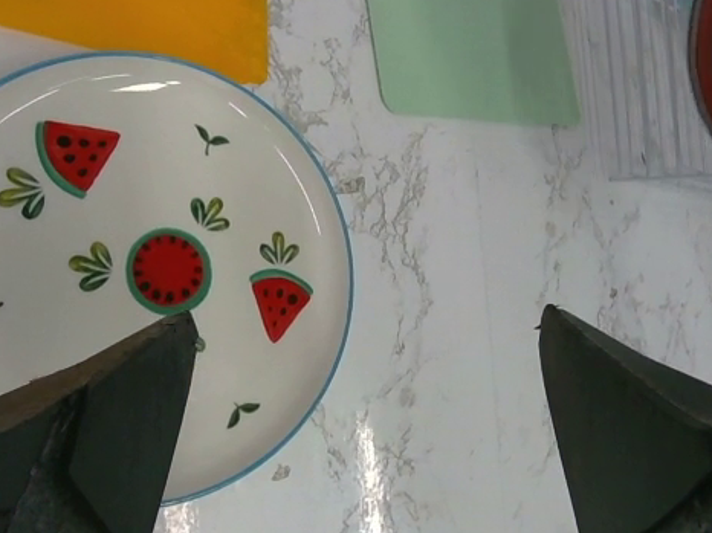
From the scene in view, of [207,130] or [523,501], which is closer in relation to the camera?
[207,130]

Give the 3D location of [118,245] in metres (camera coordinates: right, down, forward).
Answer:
(-0.109, -0.010, 0.277)

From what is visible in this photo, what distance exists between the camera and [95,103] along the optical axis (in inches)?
10.93

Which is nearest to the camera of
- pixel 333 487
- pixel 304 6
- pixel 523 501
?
pixel 333 487

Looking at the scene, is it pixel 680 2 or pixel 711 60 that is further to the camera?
pixel 680 2

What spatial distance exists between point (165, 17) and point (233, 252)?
0.127 m

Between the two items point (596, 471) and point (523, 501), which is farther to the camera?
point (523, 501)

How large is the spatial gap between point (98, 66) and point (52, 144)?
42 mm

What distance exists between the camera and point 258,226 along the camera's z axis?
1.047 ft

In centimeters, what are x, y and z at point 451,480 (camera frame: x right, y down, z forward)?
(6.2, 13.8, 38.7)

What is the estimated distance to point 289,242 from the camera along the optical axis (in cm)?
32.7

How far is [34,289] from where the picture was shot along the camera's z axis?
258 mm

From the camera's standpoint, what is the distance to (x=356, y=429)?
1.148 ft

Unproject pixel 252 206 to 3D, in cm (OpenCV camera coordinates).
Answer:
(-5.5, -3.2, 31.9)

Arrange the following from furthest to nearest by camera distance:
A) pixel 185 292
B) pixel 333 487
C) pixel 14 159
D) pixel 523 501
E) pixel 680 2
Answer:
pixel 680 2 > pixel 523 501 > pixel 333 487 > pixel 185 292 > pixel 14 159

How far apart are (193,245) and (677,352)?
48.5 centimetres

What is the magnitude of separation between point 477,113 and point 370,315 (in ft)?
0.592

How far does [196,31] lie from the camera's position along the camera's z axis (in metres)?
0.316

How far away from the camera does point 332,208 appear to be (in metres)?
0.338

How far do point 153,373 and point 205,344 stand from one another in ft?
0.582

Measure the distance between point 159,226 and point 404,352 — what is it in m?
0.168

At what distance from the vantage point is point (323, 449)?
336 millimetres

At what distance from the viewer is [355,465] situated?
0.347 meters
